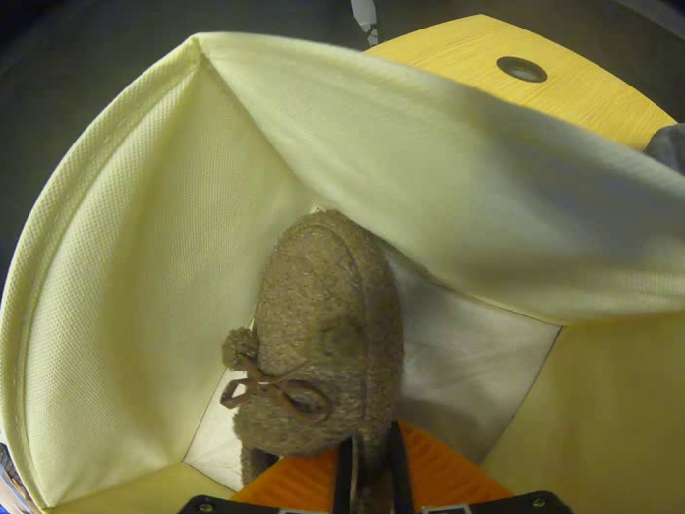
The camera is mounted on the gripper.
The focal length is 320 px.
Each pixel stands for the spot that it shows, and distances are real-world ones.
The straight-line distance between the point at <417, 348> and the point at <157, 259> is 16.4 cm.
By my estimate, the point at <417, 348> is 19.9 cm from the camera.
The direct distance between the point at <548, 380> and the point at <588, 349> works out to 3.9 cm.
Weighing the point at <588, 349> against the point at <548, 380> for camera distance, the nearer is the point at <588, 349>.
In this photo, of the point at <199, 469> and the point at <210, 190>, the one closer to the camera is the point at <210, 190>.
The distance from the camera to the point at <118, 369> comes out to 11.6 cm.
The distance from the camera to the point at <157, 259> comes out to 12.0 cm.
